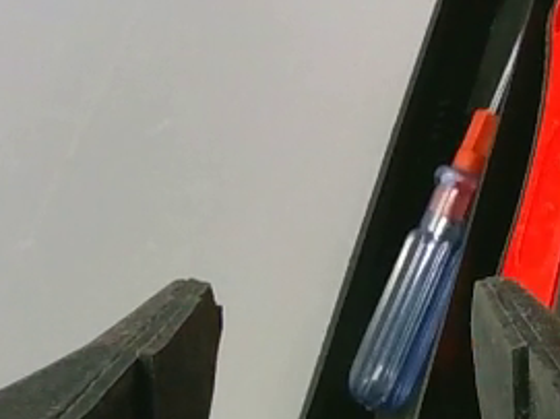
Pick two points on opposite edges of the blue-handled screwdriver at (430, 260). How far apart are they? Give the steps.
Physical span ≈ 12.7 cm
Edges: (371, 410), (518, 44)
Span in the image = √((518 - 371)² + (410 - 44)²) = 394 px
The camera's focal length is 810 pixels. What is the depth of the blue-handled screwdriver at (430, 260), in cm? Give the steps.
Depth = focal length · physical span / span in the image = 810 · 12.7 / 394 = 26.1 cm
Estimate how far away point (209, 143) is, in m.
0.537
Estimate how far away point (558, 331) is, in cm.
11.3
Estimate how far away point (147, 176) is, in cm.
51.4
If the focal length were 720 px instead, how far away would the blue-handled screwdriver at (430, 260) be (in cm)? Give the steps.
Depth = focal length · physical span / span in the image = 720 · 12.7 / 394 = 23.2 cm
